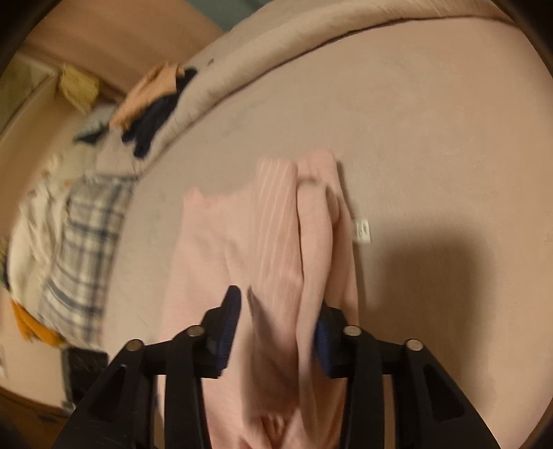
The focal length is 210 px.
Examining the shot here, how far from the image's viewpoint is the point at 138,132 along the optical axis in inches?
15.59

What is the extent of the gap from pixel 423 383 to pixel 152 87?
579mm

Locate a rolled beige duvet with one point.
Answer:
(311,41)

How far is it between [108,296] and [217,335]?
559mm

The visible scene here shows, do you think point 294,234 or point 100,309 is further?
point 100,309

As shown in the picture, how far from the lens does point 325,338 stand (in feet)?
0.249

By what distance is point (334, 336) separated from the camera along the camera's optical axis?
75 mm

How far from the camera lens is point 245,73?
11.44 inches

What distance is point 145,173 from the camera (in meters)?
0.510

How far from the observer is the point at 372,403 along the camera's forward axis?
0.140 ft

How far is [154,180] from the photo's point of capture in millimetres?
428

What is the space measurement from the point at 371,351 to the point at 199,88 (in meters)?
0.441

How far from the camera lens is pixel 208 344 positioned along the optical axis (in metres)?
0.070

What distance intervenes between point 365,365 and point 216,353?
0.052 meters

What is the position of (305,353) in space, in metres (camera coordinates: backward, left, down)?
(-0.092, -0.014, 0.056)

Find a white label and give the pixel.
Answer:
(361, 229)

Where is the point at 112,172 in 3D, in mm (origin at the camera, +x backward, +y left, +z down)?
(-510, 523, -206)

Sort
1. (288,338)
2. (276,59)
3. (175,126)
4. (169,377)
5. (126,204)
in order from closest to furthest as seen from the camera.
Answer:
1. (169,377)
2. (288,338)
3. (276,59)
4. (175,126)
5. (126,204)
